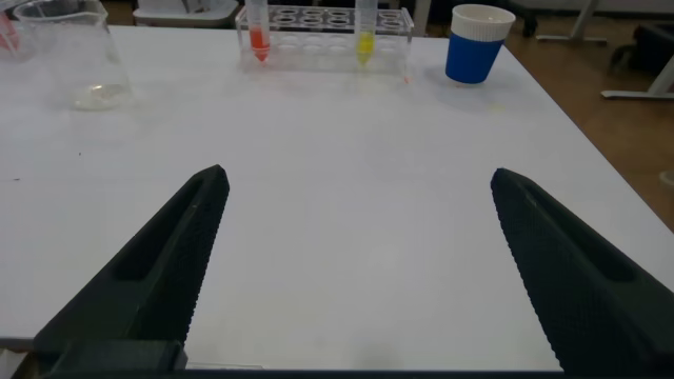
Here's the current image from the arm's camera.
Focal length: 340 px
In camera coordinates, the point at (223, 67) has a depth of 51.4 cm.
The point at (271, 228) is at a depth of 29.3 cm.
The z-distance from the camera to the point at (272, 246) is 28.0 cm.
